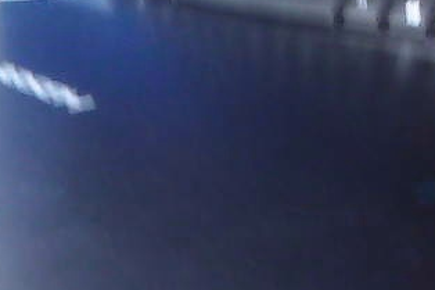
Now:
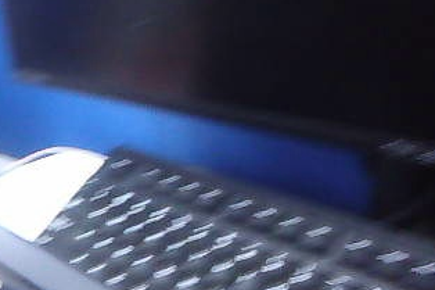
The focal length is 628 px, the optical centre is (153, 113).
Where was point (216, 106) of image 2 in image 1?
out of view
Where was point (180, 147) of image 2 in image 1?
out of view
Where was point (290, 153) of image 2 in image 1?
out of view
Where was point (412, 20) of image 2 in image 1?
out of view
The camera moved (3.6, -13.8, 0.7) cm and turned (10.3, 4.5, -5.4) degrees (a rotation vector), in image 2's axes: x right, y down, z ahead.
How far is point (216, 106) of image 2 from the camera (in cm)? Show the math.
In image 1: out of view, so can't triangulate
Estimated depth ~ 39.0 cm
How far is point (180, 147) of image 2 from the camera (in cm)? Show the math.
In image 1: out of view, so can't triangulate
Estimated depth ~ 57.4 cm
